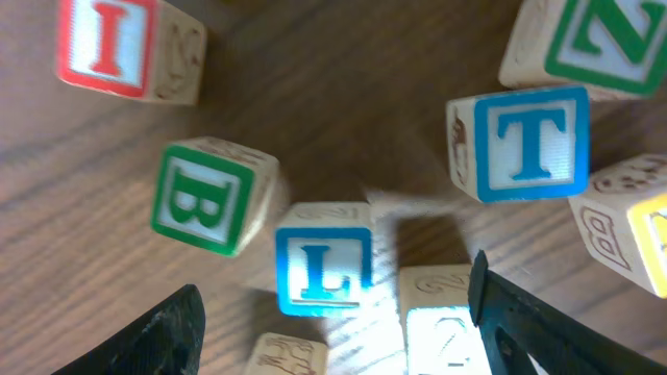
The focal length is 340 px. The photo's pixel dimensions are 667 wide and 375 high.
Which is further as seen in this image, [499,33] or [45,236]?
[45,236]

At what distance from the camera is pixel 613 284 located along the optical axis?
0.418 feet

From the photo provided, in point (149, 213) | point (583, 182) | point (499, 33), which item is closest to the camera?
point (583, 182)

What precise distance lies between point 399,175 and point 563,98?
0.056m

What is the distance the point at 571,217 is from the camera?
4.89 inches

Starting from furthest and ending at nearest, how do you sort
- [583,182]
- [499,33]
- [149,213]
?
1. [149,213]
2. [499,33]
3. [583,182]

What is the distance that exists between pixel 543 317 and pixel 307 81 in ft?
0.328

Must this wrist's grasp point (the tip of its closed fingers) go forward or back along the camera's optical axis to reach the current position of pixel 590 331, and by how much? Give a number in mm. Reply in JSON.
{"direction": "back", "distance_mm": 34}

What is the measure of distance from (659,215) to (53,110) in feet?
0.681

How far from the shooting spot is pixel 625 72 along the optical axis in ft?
0.284

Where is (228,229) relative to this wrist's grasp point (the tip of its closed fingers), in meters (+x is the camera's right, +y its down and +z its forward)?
(-0.031, -0.021, 0.009)

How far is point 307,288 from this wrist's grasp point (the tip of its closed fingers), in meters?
0.013

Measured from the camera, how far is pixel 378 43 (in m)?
0.119

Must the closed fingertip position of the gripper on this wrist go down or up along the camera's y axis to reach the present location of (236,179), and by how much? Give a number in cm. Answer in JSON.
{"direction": "up", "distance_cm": 3.7}

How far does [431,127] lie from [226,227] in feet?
0.259

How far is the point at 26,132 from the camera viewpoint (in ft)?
0.442

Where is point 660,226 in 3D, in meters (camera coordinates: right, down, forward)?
(0.091, 0.011, 0.093)

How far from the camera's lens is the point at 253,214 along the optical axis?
111 millimetres

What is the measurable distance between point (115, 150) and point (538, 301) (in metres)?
0.150

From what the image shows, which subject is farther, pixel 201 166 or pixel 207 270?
pixel 207 270

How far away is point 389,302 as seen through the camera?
0.451ft

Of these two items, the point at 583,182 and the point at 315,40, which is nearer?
the point at 583,182

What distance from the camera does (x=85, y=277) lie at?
0.145 metres

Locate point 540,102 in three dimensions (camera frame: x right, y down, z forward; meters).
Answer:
(0.056, -0.022, 0.089)

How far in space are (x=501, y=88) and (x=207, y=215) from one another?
0.108 metres

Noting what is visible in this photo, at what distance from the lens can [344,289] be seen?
104 mm

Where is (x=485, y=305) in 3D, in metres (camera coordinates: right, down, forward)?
(0.039, 0.030, 0.085)
